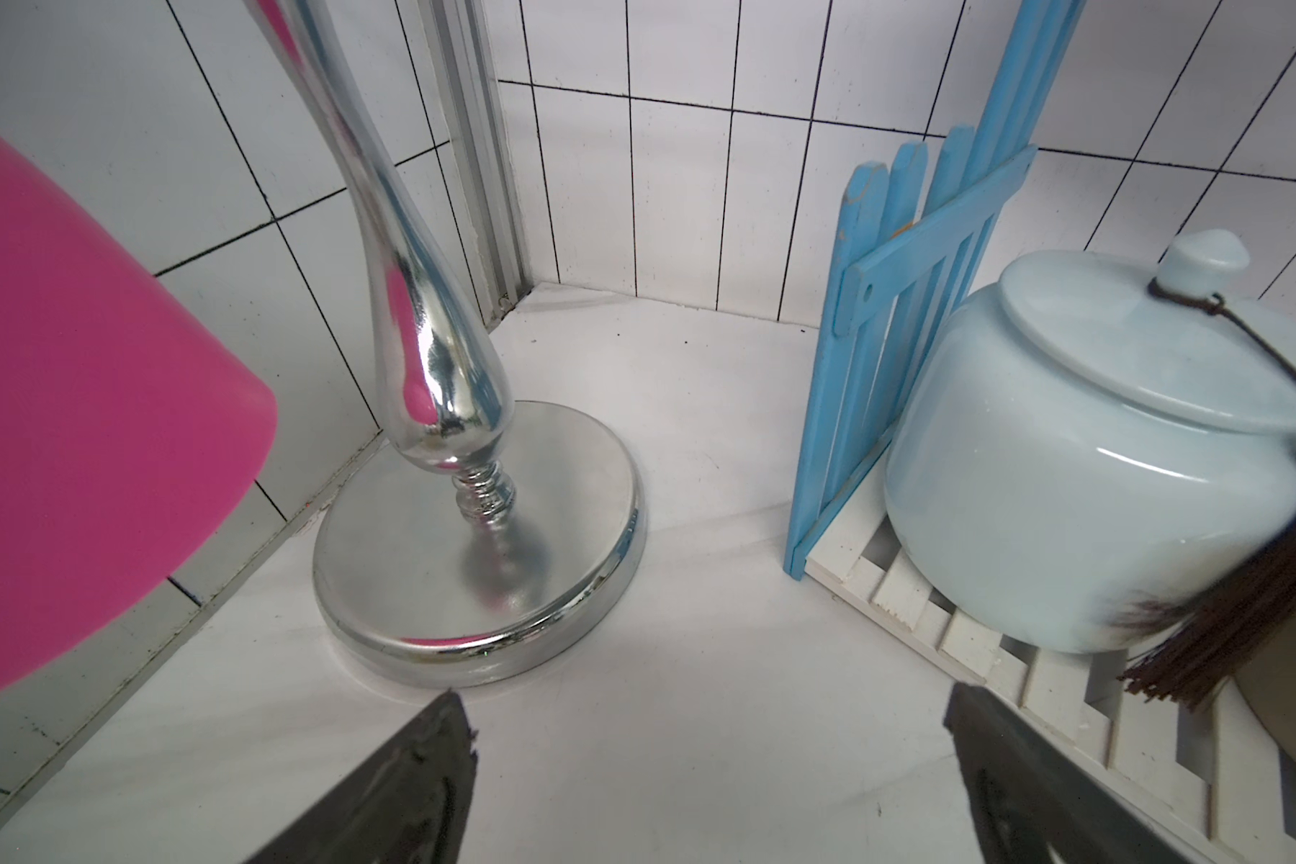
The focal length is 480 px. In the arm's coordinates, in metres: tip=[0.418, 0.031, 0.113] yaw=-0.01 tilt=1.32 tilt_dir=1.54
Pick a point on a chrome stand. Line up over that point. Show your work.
Chrome stand: pixel (482, 535)
Spot straight below the gripper: (677, 835)
Offset right in the image ≈ -0.092 m
Offset up in the image ≈ 0.098 m
Image right, in the arm's axes = (cos(yaw), sin(yaw)) = (cos(-0.01), sin(-0.01)) = (1.000, -0.010)
Image up, in the arm's axes = (-sin(yaw), cos(yaw)) = (0.010, 1.000)
Move = offset right * image right + offset up * image up = -0.092 * (1.000, -0.010) + 0.098 * (0.010, 1.000) = (-0.091, 0.099) m
Target = tip + move = (0.418, 0.031) + (-0.091, 0.099) = (0.327, 0.130) m
Distance to move = sqrt((-0.091)^2 + 0.099^2) = 0.134 m
Lined up before the move (within 0.02 m)? 0.134 >= 0.02, so no
